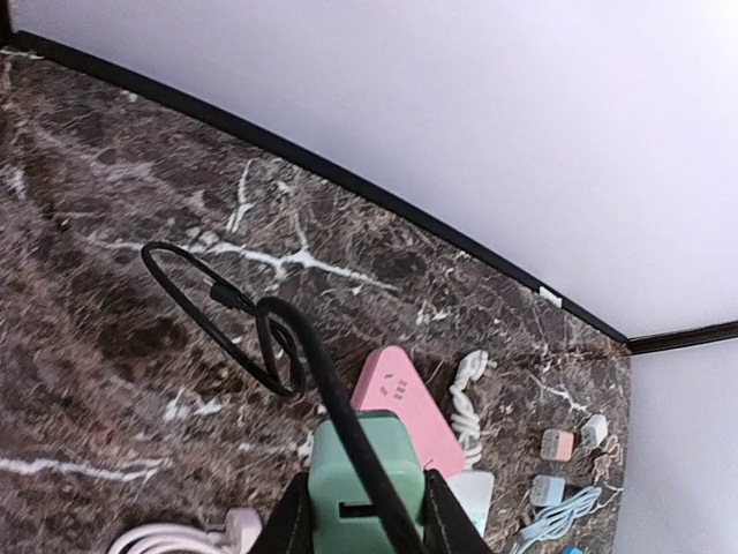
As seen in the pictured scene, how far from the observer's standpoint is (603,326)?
63.6 centimetres

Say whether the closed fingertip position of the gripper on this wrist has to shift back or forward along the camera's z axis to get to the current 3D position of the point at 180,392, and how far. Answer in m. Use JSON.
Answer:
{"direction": "forward", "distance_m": 0.170}

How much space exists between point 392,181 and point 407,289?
0.113 m

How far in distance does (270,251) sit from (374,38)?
189 mm

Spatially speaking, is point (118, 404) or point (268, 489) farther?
point (268, 489)

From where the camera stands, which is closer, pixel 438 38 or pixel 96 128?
pixel 438 38

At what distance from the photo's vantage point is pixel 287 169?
354 mm

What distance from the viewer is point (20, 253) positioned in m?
0.215

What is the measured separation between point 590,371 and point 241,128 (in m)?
0.631

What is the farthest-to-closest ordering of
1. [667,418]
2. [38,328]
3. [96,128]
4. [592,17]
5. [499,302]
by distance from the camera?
[667,418]
[499,302]
[96,128]
[38,328]
[592,17]

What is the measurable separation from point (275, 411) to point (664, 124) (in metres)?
0.404

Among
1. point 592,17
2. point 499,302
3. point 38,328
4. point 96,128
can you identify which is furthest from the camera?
point 499,302

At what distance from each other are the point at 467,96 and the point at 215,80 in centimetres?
21.6

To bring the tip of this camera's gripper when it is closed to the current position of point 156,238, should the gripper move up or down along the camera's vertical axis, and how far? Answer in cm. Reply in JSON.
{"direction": "up", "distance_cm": 8.5}

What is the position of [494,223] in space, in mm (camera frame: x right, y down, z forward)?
(157, -64, 439)

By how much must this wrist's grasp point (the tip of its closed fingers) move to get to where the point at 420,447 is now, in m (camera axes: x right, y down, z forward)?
(0.050, 0.089, 0.221)

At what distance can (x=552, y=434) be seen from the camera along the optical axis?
1.513 feet

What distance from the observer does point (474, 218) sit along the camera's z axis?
0.439 metres

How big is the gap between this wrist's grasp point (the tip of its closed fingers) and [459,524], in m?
0.033

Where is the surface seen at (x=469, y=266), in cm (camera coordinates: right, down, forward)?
(13.1, -1.5, 45.7)

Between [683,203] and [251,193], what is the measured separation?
0.442 metres

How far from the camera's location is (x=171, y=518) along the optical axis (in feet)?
0.763

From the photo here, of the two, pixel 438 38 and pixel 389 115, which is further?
pixel 389 115

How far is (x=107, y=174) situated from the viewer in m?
0.263

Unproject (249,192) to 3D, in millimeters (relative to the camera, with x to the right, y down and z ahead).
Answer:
(-95, -74, 328)

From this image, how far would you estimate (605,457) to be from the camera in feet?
1.758

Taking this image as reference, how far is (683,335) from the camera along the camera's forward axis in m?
0.646
